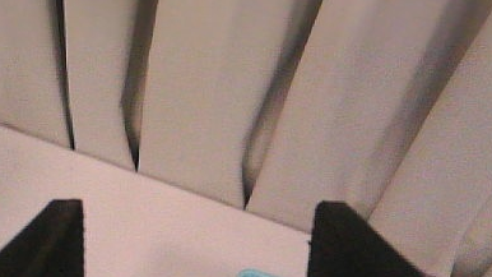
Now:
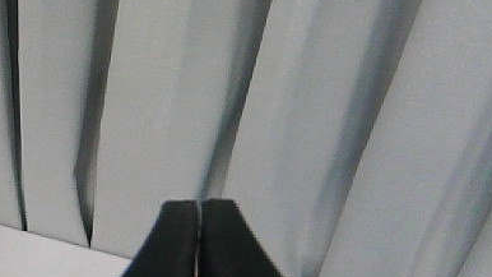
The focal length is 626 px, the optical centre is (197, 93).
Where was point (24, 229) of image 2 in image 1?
[72, 148]
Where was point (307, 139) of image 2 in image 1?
[372, 89]
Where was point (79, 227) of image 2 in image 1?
[126, 151]
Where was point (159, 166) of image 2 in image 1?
[209, 104]
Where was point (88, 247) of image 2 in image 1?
[135, 171]
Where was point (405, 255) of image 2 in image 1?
[465, 213]
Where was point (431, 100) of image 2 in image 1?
out of view
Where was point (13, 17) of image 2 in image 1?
out of view
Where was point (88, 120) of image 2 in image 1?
[136, 51]
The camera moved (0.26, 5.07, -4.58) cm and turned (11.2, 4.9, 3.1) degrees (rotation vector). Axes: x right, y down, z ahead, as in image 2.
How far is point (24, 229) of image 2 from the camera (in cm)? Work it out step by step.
Same point in image 1: (72, 148)
Lens distortion: small
Without the rotation = (72, 148) rotated by (-11.2, -4.9, -3.1) degrees = (16, 286)
Disparity in y = 286 - 229 = 57 px
Pixels from centre = 286 - 93 = 193 px
Depth = (focal length * move down - pixels from centre * move ahead) / disparity = (626 * 5.07 - 193 * (-4.58)) / 57 = (3173.82 - (-883.94)) / 57 = 4057.76 / 57 = 71.2 cm
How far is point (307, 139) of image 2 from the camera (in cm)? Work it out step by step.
Same point in image 1: (372, 89)
Lens distortion: small
Without the rotation = (372, 89) rotated by (-11.2, -4.9, -3.1) degrees = (321, 204)
Disparity in y = 204 - 139 = 65 px
Pixels from centre = 204 - 93 = 111 px
Depth = (focal length * move down - pixels from centre * move ahead) / disparity = (626 * 5.07 - 111 * (-4.58)) / 65 = (3173.82 - (-508.38)) / 65 = 3682.2 / 65 = 56.6 cm
